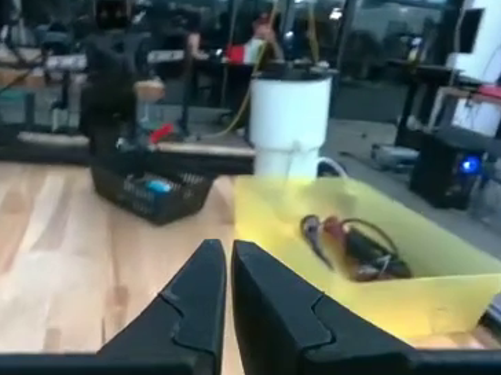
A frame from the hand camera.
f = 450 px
Q1. The gripper must shift which way to line up with the black basket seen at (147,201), left or right? Answer in a sentence.
A1. To reach the black basket, the hand has to go left.

Q2. Am I to the right of the yellow bin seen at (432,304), meaning I should slide left?
A2. No.

Q3. How far is the black basket in front of your fingers, counting only the direction they point (millimetres)? Answer in a sentence.
A3. The fingertips would draw even with the black basket after a forward move of 414 millimeters.

Q4. At what distance from the camera does the yellow bin appear (millimetres)? Answer in a sentence.
A4. The yellow bin lies at roughly 384 millimeters from the camera.

Q5. To aim at the yellow bin, must I shift up or down in what my camera sees? Answer in a sentence.
A5. In image space, the end effector points at the yellow bin after moving down.

